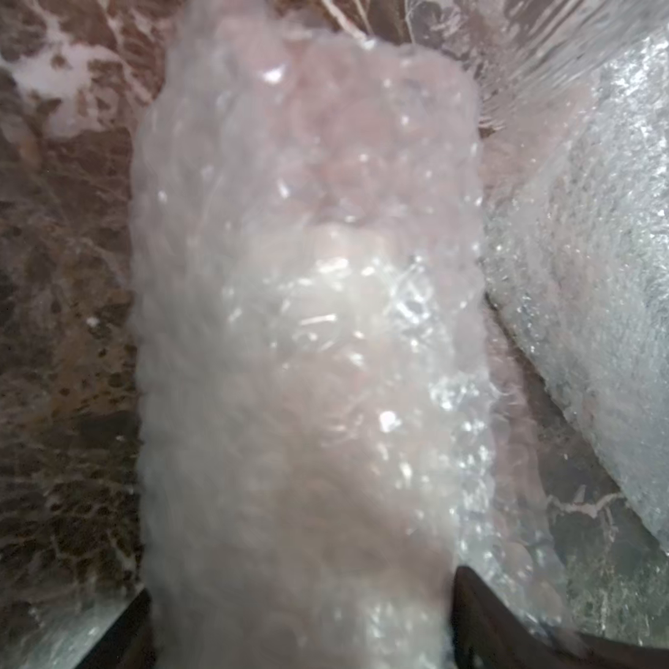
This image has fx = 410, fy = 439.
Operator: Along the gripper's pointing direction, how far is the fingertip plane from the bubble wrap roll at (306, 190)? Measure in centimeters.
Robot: 1.1 cm.
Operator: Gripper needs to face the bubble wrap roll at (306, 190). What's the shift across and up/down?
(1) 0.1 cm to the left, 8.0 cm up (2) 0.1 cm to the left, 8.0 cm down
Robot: (1)
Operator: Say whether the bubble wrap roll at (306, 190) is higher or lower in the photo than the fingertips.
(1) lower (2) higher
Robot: (2)
